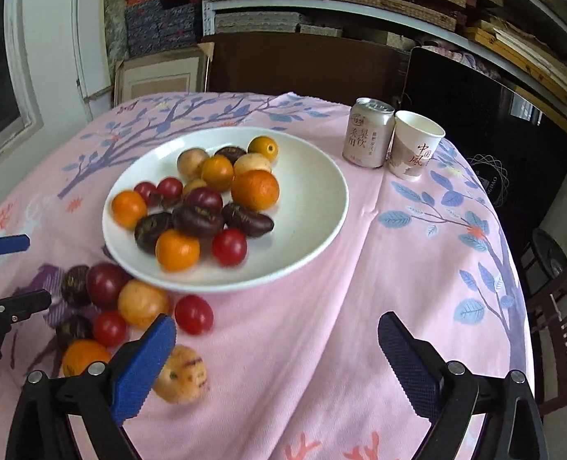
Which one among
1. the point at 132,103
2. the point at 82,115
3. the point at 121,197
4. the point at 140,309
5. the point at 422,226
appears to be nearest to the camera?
the point at 140,309

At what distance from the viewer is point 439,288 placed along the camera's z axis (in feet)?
0.646

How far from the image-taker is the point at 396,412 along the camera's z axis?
5.19 inches

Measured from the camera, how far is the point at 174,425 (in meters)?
0.124

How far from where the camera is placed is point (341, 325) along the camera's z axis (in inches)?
7.23

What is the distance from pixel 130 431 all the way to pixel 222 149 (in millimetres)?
313

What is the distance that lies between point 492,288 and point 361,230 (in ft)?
0.531

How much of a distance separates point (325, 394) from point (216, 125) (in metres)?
0.434

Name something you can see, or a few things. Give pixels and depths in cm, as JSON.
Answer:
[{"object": "yellow fruit", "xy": [184, 373], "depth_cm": 12.8}, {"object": "drink can", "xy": [366, 132], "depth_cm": 30.6}, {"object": "white plate", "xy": [309, 194], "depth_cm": 27.6}, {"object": "paper cup", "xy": [415, 144], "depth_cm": 28.3}]

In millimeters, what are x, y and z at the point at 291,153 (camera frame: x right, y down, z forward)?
(11, -98, 316)

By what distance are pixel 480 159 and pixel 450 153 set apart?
0.698 metres

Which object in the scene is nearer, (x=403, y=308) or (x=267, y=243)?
(x=403, y=308)

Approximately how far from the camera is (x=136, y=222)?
0.217 m

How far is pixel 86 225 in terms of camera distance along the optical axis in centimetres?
24.2

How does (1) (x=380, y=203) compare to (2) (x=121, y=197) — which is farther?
(1) (x=380, y=203)

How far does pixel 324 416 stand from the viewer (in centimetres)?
13.3

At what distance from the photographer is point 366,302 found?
196 millimetres

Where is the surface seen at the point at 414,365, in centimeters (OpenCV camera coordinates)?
(4.6, 4.6, 7.1)
